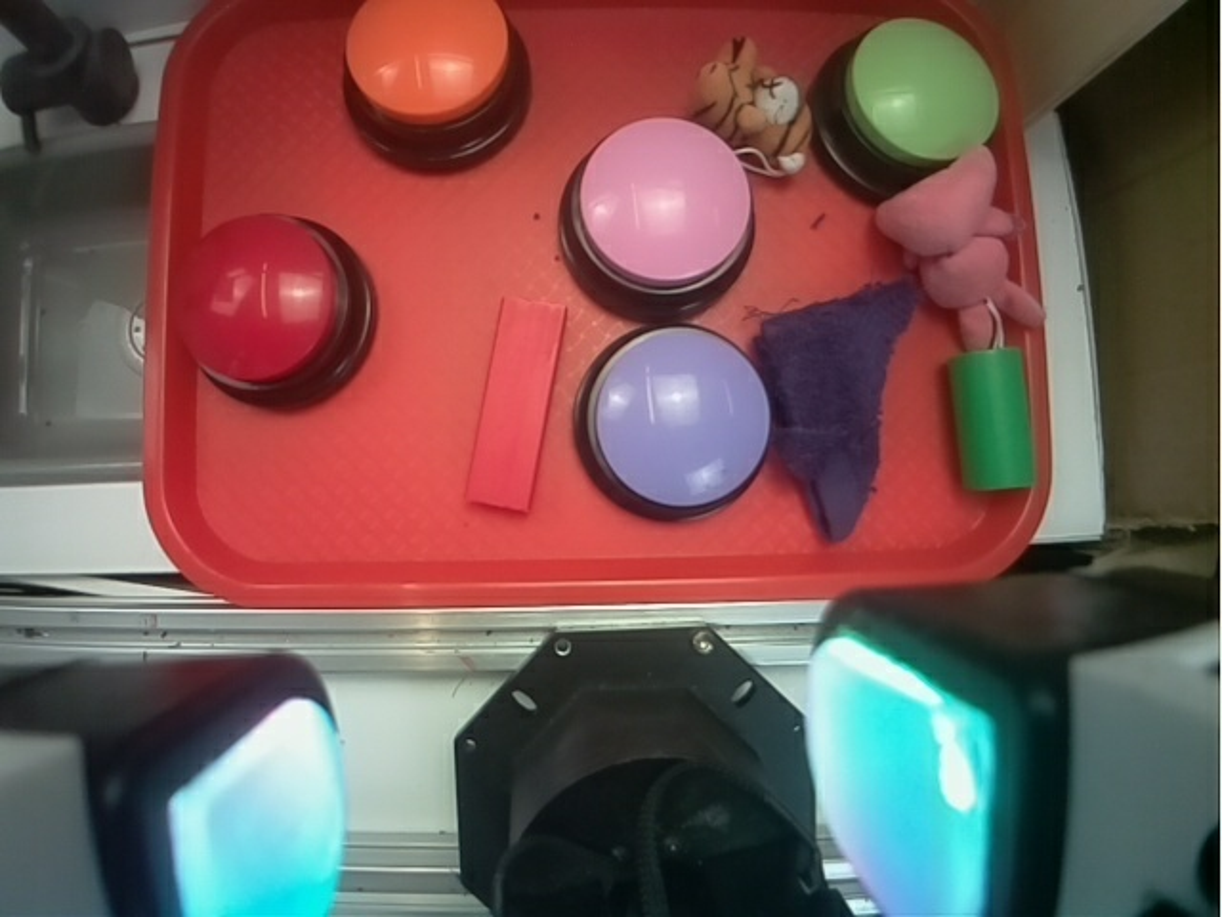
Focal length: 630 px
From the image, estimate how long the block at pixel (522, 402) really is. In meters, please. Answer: That's around 0.089 m.
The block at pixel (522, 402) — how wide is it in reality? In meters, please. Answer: That'd be about 0.027 m.
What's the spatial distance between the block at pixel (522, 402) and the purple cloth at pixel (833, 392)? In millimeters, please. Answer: I'd say 134 mm.
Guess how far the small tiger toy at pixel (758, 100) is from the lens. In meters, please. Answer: 0.263 m.
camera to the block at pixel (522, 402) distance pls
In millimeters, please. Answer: 272 mm from the camera.
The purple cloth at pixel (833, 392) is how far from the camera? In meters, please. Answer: The camera is 0.269 m from the purple cloth at pixel (833, 392).
